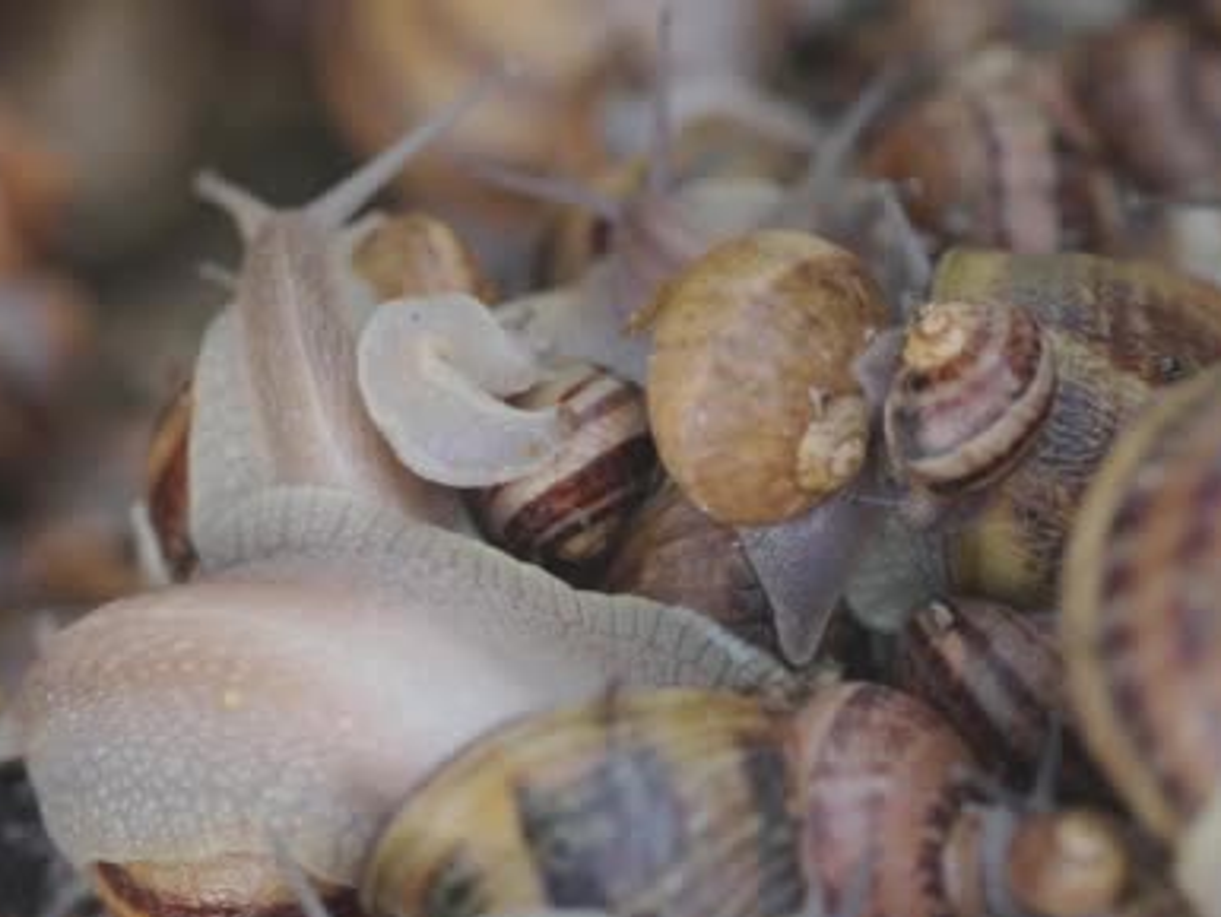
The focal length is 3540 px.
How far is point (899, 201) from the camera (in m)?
0.280
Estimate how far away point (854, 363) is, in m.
0.245
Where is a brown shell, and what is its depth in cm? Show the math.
Location: (600, 823)
Edge pixels: (372, 855), (784, 794)
Size in pixels = √((784 - 372)² + (855 - 794)²) = 416 px
True size ≈ 2.7 cm
Depth = focal length · true size / size in pixels = 3540 · 2.7 / 416 = 23.0 cm
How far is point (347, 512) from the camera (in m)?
0.253
